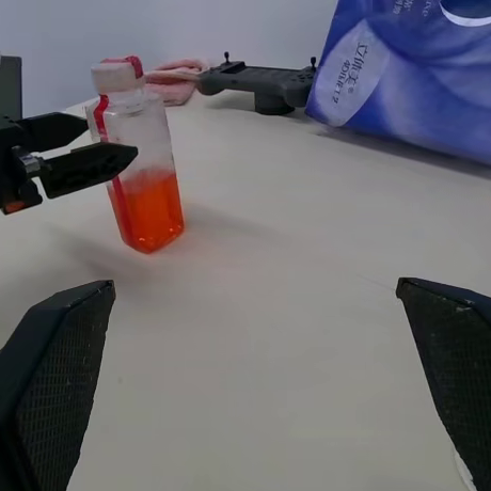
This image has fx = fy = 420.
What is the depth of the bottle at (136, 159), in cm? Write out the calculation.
True size ≈ 16.2 cm
Endpoints: (117, 58), (155, 251)
Apparent size = √((155 − 117)² + (251 − 58)²) = 197 px
Distance = focal length × true size ÷ apparent size = 420 × 16.2 ÷ 197 = 34.5 cm
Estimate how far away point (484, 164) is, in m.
0.455
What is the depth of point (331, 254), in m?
0.355
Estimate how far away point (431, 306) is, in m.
0.089
